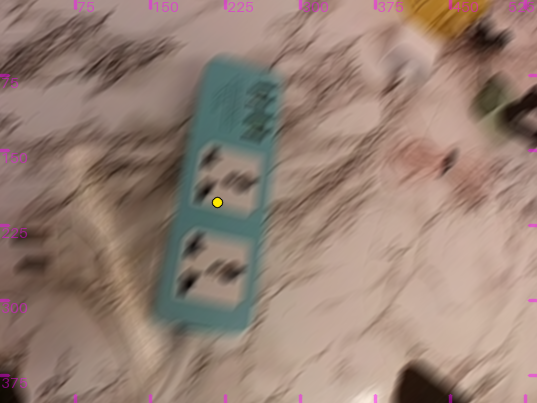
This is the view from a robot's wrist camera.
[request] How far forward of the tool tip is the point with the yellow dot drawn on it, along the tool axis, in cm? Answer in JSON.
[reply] {"estimate_cm": 14.1}
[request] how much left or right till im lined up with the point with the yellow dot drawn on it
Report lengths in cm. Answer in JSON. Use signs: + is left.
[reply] {"left_cm": -0.5}
